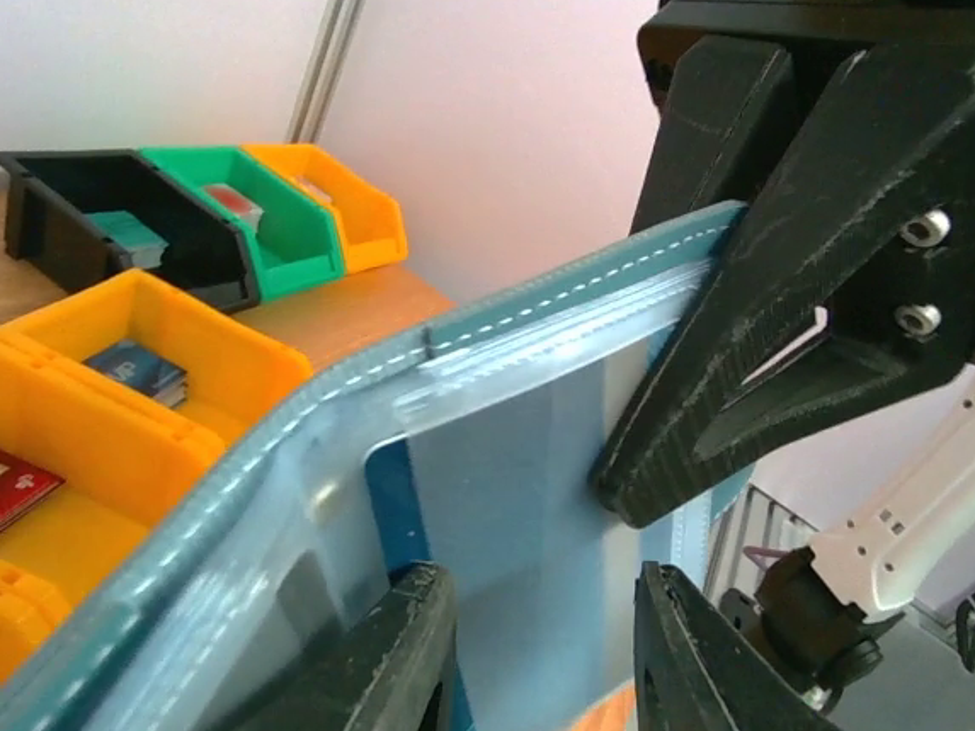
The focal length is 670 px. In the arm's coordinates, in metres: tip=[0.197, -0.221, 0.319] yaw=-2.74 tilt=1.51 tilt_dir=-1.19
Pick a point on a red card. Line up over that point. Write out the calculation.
Red card: pixel (24, 483)
Where the gripper would land: (515, 638)
Error right in the picture ≈ -0.197 m
Error up in the picture ≈ 0.226 m
Picture right, in the arm's axes = (cos(yaw), sin(yaw)) = (cos(-2.74), sin(-2.74)) = (-0.920, -0.391)
Picture up, in the arm's axes = (-sin(yaw), cos(yaw)) = (0.391, -0.920)
Move = error right × picture right + error up × picture up = -0.197 × (-0.920, -0.391) + 0.226 × (0.391, -0.920) = (0.270, -0.131) m
New position = tip + move = (0.197, -0.221) + (0.270, -0.131) = (0.467, -0.352) m
Distance to move = √(0.270² + (-0.131)²) = 0.300 m
Lined up before moving (within 0.02 m)? 0.300 ≥ 0.02, so no
